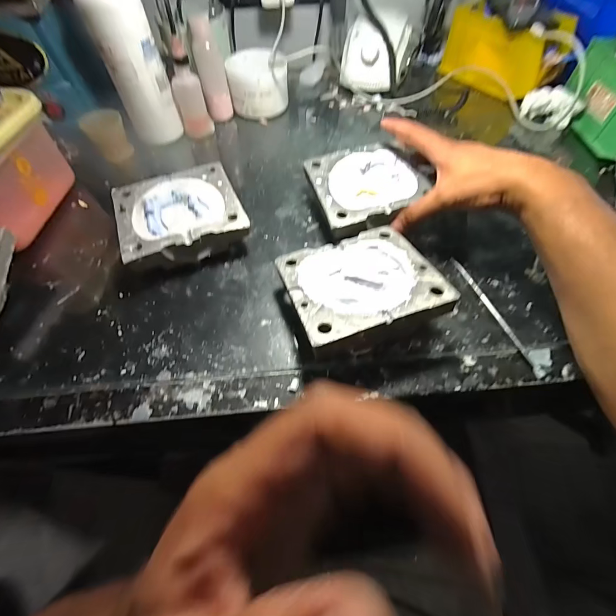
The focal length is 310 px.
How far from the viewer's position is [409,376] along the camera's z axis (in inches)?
11.16

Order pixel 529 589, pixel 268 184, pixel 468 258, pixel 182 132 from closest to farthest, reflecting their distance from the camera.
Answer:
pixel 468 258
pixel 268 184
pixel 182 132
pixel 529 589

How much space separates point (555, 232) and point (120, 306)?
0.402 m

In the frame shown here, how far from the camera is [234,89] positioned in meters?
0.477

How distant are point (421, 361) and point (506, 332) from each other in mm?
91

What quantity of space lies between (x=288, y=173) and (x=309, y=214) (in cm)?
9.2

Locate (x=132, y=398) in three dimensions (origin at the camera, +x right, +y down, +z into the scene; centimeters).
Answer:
(-15.4, 8.0, 27.7)

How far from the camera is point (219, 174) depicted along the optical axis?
0.373m

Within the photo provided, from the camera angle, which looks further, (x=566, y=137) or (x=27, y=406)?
(x=566, y=137)

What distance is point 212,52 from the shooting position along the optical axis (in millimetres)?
434

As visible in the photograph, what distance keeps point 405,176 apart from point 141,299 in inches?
12.74

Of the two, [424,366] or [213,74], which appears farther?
[213,74]

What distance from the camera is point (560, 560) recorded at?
2.412ft

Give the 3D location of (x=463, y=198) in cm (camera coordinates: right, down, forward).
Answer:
(14.3, -10.1, 29.0)

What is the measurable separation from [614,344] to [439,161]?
0.213 metres

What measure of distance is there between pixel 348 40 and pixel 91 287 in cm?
55.6

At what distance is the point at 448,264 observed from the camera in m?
0.347

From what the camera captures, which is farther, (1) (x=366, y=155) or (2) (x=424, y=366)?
(1) (x=366, y=155)

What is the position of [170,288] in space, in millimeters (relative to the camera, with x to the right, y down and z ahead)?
(-148, -21, 338)

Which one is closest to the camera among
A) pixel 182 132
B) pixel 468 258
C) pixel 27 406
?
pixel 27 406

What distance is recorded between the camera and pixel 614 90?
434mm

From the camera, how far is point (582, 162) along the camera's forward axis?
47.4 centimetres

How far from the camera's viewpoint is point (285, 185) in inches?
16.70
